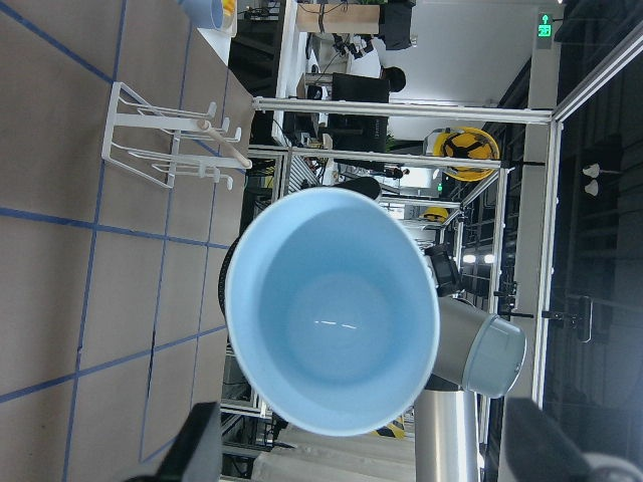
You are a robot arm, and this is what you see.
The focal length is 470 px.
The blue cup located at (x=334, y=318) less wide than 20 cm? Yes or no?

yes

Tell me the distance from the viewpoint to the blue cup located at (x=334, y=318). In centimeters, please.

roughly 20.5 cm

